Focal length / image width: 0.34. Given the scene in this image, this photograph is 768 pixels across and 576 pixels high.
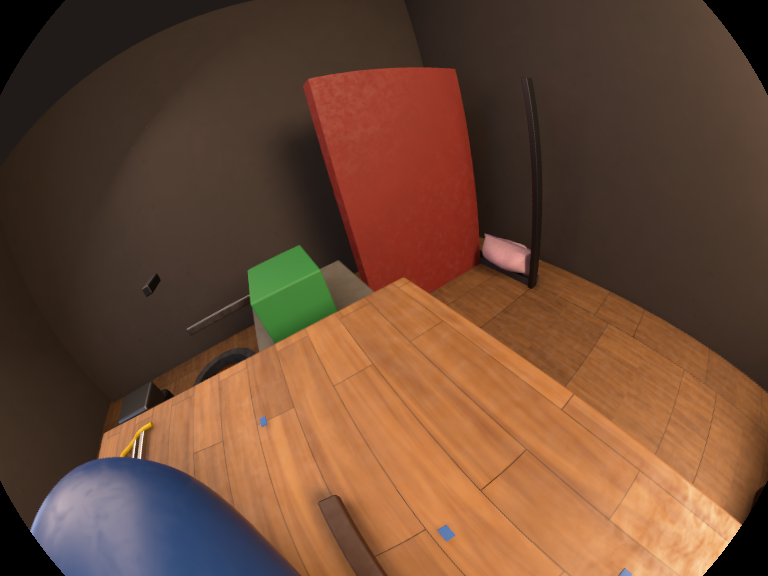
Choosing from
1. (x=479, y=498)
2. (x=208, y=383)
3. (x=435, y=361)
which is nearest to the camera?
(x=479, y=498)

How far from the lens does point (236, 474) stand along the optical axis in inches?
14.28

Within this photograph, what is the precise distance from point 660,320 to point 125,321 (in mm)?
4119

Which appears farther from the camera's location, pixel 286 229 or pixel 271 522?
pixel 286 229

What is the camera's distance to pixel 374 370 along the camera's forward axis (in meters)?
0.539

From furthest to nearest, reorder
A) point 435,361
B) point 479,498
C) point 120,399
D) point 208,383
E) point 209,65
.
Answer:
point 120,399
point 209,65
point 208,383
point 435,361
point 479,498

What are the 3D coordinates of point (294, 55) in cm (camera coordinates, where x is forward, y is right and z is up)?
(133.7, -68.9, 179.0)

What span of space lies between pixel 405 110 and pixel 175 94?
166.6 centimetres

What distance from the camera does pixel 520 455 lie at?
0.311 meters

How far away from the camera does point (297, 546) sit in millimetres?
245

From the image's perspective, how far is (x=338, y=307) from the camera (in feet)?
3.488

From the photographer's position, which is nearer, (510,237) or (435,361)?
(435,361)

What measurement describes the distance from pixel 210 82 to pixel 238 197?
96.2cm

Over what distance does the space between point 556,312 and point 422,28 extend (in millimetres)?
2677

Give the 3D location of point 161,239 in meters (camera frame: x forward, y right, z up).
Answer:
(1.427, -1.684, 0.367)

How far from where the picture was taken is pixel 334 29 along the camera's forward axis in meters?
1.343

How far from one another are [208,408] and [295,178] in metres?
1.756

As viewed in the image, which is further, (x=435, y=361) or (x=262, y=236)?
(x=262, y=236)

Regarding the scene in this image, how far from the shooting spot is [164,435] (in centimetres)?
44.2

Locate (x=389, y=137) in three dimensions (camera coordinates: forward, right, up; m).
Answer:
(1.278, 0.031, 0.840)

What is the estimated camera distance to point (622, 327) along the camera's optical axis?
3.711 feet

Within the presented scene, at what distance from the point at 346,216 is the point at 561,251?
64.43 inches

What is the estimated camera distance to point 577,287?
1.540 meters
